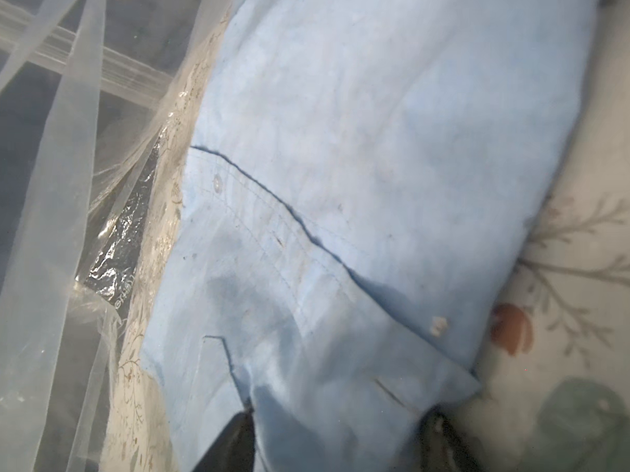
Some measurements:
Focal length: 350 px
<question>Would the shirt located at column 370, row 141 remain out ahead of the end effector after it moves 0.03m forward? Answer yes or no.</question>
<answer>Yes</answer>
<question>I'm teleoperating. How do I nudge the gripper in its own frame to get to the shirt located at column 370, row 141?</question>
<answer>0.008m right, then 0.063m up, then 0.047m forward</answer>
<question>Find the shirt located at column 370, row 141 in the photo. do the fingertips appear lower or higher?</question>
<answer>Lower</answer>
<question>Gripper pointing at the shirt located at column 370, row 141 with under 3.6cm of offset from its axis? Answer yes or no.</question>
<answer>No</answer>
